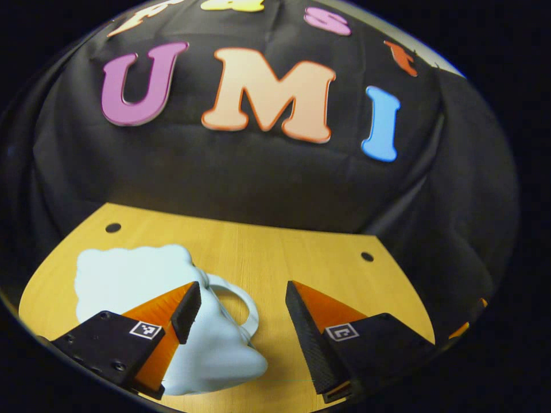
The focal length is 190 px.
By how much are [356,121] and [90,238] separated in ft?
2.933

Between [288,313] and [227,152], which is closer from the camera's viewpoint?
[288,313]

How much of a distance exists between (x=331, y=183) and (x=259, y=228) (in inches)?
11.24

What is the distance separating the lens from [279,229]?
615 millimetres

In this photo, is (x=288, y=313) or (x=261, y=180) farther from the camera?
(x=261, y=180)

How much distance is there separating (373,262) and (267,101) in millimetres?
663

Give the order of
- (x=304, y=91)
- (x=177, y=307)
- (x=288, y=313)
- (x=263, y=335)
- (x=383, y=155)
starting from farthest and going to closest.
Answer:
(x=383, y=155), (x=304, y=91), (x=288, y=313), (x=263, y=335), (x=177, y=307)

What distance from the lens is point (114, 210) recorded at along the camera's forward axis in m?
0.472

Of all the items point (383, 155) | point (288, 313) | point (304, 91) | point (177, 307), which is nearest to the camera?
point (177, 307)

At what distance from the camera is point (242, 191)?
0.536 meters

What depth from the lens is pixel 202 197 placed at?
531 mm

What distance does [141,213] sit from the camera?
1.663 ft

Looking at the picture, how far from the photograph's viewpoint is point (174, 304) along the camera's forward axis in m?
0.088

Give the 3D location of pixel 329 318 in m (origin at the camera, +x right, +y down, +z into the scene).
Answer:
(0.035, 0.073, 0.086)

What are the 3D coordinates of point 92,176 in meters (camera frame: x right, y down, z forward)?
(-0.667, -0.138, 0.418)

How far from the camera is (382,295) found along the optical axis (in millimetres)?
424

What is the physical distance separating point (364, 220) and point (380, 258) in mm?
182

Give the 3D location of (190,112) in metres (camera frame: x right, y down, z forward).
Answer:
(-0.207, -0.282, 0.380)

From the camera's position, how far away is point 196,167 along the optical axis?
18.72 inches

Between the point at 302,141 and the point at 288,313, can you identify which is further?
the point at 302,141

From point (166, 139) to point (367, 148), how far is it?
0.597m

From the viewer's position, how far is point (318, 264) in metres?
0.502

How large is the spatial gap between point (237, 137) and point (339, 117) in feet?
0.990
